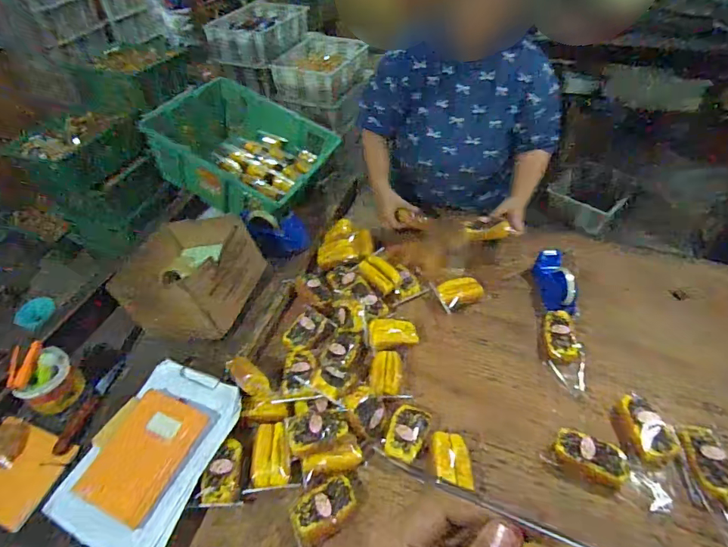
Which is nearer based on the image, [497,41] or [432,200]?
[432,200]

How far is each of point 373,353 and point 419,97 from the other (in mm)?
734

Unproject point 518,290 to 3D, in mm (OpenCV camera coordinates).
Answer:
(390, 41, 1141)

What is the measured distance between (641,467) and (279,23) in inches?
88.30

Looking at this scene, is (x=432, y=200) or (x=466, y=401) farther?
(x=432, y=200)

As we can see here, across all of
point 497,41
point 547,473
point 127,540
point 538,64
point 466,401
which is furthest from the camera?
point 497,41

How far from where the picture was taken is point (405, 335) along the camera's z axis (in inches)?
41.87

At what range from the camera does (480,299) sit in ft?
3.73

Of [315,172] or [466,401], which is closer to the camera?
[466,401]

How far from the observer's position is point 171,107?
3.571ft

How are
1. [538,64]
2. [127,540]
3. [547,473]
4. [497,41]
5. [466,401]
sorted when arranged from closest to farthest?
1. [127,540]
2. [547,473]
3. [466,401]
4. [538,64]
5. [497,41]

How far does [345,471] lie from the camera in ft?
2.83

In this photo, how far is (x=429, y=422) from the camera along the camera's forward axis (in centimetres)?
90.9

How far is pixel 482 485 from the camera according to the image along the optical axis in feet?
2.96

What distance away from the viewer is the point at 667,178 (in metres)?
1.27

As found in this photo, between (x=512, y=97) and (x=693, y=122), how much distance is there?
50.5cm

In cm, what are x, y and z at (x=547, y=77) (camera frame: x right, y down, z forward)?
(49.9, -53.5, 117.3)

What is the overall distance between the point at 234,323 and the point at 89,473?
39.3 centimetres

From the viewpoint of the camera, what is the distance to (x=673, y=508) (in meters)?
0.82

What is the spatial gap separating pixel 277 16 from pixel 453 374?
6.637 ft

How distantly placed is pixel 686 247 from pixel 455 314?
2.245 ft

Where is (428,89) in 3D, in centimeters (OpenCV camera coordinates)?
(18.2, -52.5, 121.5)

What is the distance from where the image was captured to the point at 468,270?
4.090 feet
